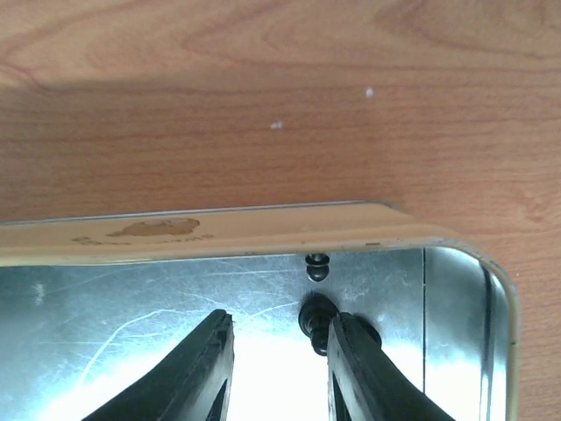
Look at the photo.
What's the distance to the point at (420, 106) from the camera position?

12.5 centimetres

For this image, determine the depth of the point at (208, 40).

12.2 centimetres

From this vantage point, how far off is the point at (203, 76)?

12.4 centimetres

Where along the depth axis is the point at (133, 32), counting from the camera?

12.2 centimetres

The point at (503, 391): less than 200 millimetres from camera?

yes

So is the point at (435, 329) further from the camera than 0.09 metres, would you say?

yes

